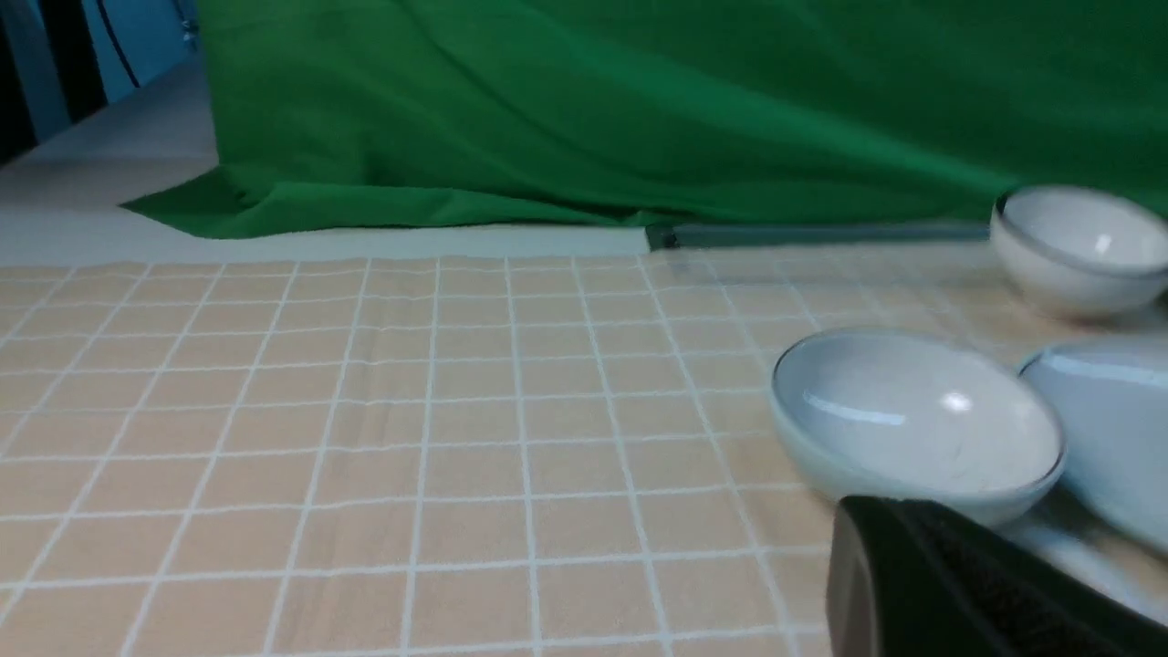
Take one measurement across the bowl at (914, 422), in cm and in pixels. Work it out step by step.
Physical size ≈ 12.4 cm
Edge pixels: (771, 400), (1064, 446)
Size in the image = sqrt((1064 - 771)^2 + (446 - 400)^2) = 297 px
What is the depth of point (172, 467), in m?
0.380
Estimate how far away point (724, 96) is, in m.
0.621
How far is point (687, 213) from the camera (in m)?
0.658
